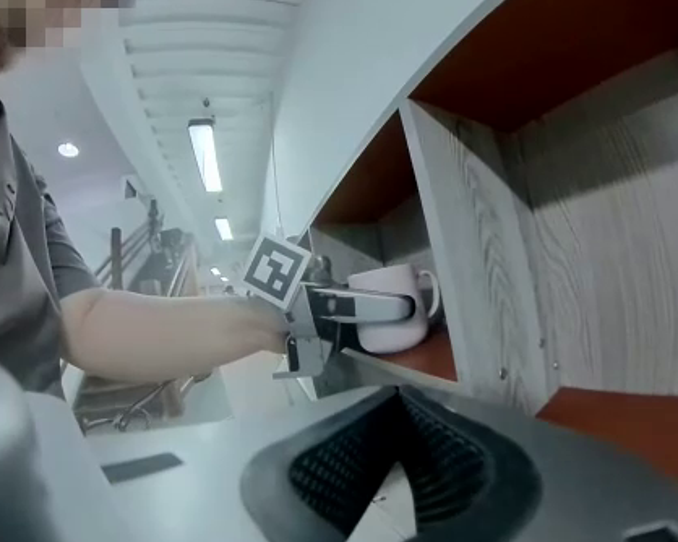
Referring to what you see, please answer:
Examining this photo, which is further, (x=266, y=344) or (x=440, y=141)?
(x=266, y=344)

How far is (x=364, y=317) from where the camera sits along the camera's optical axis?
0.245 m

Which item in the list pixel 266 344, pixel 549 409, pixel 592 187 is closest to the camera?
pixel 592 187

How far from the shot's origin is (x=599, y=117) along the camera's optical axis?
0.108 meters

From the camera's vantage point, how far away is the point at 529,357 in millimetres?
156

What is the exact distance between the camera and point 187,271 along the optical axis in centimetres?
375.5

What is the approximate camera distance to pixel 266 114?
2.105 meters

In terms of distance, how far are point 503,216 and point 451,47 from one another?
0.132 metres

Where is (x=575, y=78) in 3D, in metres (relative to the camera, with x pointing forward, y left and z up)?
(0.103, -0.175, 0.156)

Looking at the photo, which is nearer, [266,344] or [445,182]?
[445,182]

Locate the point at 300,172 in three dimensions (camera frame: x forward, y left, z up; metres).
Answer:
(1.090, 0.184, 0.443)

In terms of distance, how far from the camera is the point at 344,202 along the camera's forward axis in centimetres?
35.6

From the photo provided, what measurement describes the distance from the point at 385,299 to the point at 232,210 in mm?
4458

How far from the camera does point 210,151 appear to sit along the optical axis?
197.2cm

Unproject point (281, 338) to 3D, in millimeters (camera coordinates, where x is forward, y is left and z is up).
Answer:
(287, 68, -78)

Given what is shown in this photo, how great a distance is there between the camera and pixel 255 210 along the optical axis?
170.75 inches

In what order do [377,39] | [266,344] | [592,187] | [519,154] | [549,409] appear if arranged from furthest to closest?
[377,39] > [266,344] > [519,154] > [549,409] > [592,187]

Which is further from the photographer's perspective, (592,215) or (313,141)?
(313,141)

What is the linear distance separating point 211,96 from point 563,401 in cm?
258.7

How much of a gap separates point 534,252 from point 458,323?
123 millimetres

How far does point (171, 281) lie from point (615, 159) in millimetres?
3611

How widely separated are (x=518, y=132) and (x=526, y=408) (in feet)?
0.868

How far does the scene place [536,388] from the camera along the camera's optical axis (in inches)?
6.11
